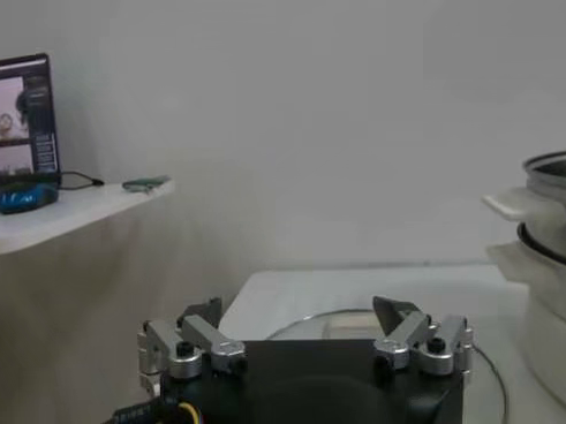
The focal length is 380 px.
For my depth test, please say which of the spot at pixel column 40, row 345 and the spot at pixel column 349, row 146 is the farther object.
Answer:
the spot at pixel column 40, row 345
Please give distance of the spot at pixel column 99, row 381 from the spot at pixel column 200, row 137.
Answer:
approximately 26.7 inches
Checking: how far is the spot at pixel column 187, row 183 from the spot at pixel column 394, row 227?
Answer:
approximately 16.4 inches
Any idea how far the spot at pixel column 349, row 146 is from the spot at pixel column 113, row 279?
Answer:
approximately 23.7 inches
Is the spot at pixel column 200, row 137 less than 10 inches away from where the picture was taken?
Answer:
no
Given the spot at pixel column 99, row 381 and the spot at pixel column 187, row 183, return the one farther from the camera.
Answer:
the spot at pixel column 99, row 381
Verify: the spot at pixel column 394, row 227 has smaller depth from the camera than the spot at pixel column 113, row 279.
Answer:
yes
